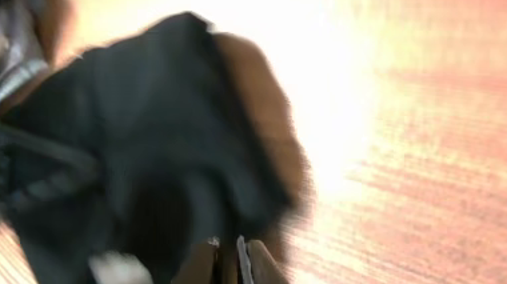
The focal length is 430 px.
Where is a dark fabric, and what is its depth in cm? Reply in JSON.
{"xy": [140, 104], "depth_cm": 32.6}
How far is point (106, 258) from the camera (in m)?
0.299
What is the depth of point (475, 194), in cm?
22.8
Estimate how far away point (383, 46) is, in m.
0.273
